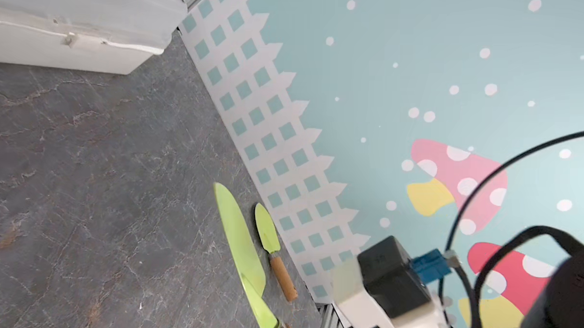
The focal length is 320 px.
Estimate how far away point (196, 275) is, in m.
0.456
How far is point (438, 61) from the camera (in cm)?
56.2
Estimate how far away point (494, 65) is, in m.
0.533
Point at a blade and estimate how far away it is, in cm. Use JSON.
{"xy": [263, 219], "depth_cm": 64.8}
